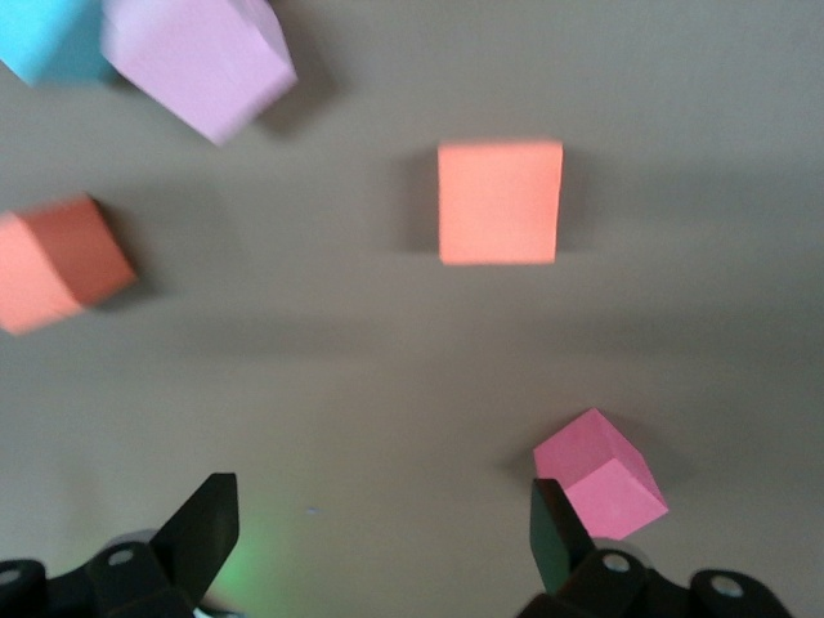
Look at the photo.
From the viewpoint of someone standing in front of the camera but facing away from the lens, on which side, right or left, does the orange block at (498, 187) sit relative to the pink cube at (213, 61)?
right
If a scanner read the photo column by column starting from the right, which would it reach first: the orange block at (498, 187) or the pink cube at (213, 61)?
the orange block
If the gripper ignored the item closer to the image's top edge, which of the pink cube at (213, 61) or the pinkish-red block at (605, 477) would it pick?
the pinkish-red block
